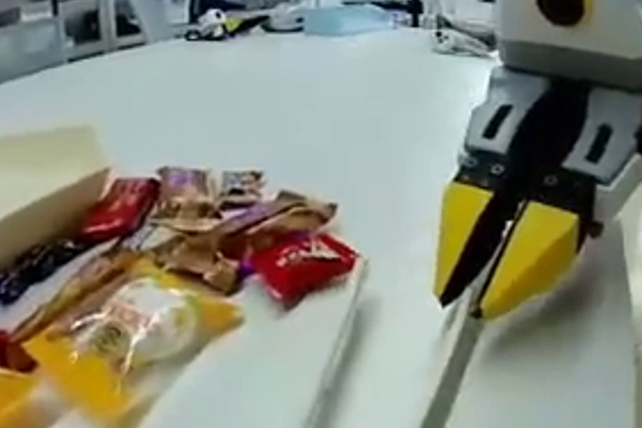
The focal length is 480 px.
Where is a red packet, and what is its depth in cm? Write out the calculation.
Pixel: (308, 262)
Edges: (293, 240), (320, 288)
Apparent size = √((320 - 293)² + (288 - 240)²) = 55 px
Actual size ≈ 2.3 cm
Distance = focal length · actual size / apparent size = 480 · 2.3 / 55 = 20.1 cm
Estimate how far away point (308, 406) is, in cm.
14.6
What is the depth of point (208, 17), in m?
1.213
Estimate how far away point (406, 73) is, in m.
0.664
